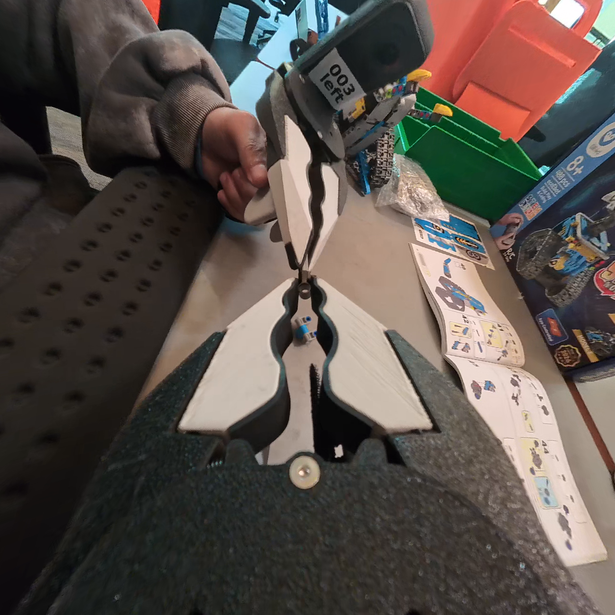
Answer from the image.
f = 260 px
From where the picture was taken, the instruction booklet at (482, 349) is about thirty-two centimetres away.
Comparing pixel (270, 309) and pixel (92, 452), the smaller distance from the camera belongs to pixel (270, 309).
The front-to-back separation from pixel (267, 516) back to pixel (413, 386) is three centimetres.
